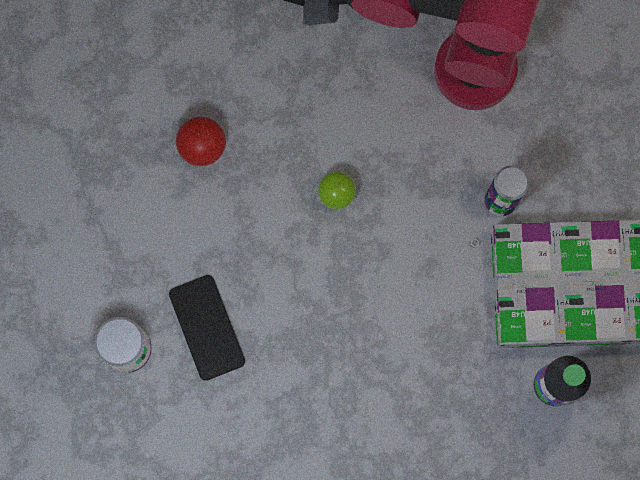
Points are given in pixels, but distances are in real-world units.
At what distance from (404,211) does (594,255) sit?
304 mm

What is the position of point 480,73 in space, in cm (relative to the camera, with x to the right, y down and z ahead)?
(24.0, -24.9, 218.6)

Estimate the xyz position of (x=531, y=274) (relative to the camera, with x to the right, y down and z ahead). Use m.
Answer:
(0.325, 0.053, 2.246)

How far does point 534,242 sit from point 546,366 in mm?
198

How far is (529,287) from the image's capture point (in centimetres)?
224.2

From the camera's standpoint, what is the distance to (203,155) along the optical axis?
2.269 m

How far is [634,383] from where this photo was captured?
2270mm

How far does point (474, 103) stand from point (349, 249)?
305mm

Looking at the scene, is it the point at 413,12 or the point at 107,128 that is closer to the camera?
the point at 413,12

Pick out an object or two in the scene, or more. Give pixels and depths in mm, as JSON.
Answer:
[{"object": "phone", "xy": [206, 327], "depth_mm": 2274}]

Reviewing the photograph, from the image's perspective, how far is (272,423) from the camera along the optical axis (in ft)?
7.402

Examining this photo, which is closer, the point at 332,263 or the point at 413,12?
the point at 413,12

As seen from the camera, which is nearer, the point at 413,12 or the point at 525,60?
the point at 413,12

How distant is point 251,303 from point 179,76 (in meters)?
0.388

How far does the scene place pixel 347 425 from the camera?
2.256m

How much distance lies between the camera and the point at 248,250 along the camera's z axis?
230.5 cm

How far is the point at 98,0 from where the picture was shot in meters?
2.378

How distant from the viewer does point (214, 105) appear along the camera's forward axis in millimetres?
2347
